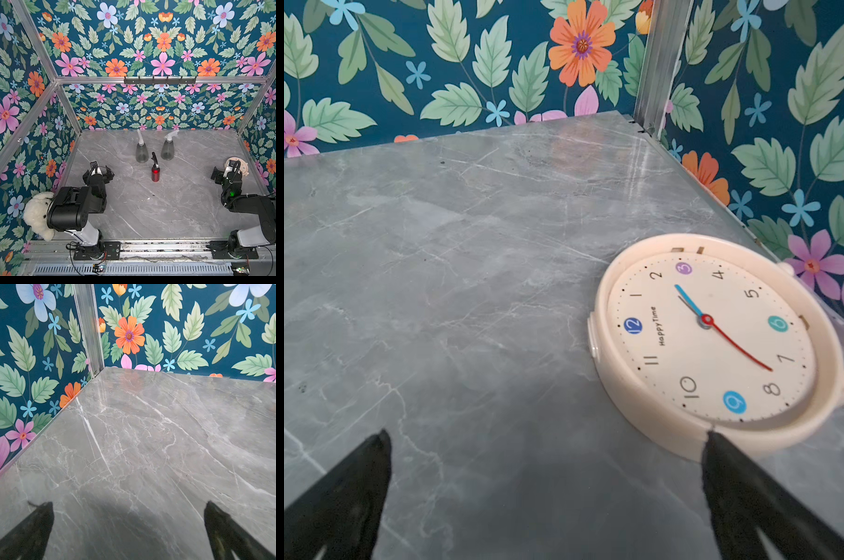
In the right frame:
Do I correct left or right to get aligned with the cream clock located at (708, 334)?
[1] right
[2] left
[1] right
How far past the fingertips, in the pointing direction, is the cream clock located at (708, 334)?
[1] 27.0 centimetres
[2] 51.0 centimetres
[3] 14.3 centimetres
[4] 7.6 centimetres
[4] 7.6 centimetres
